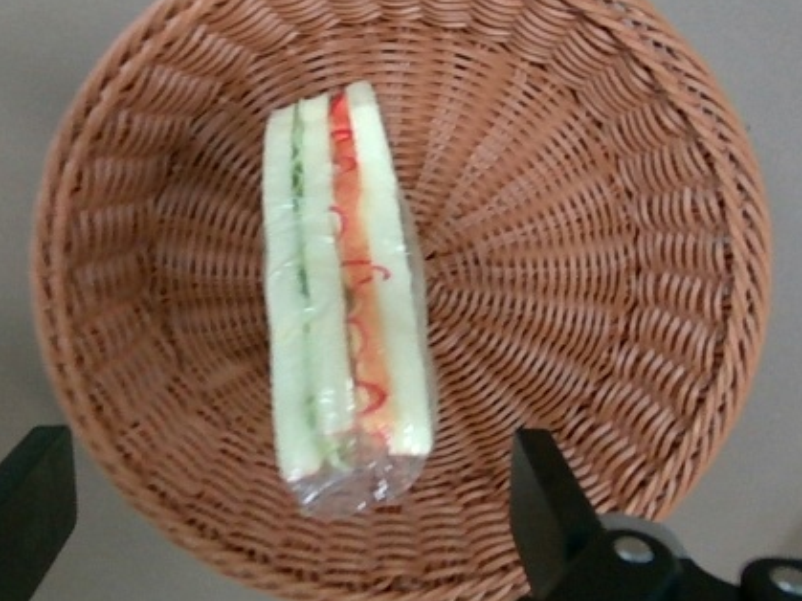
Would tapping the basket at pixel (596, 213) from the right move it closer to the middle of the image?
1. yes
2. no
1
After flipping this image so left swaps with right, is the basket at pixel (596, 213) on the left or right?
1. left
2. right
1
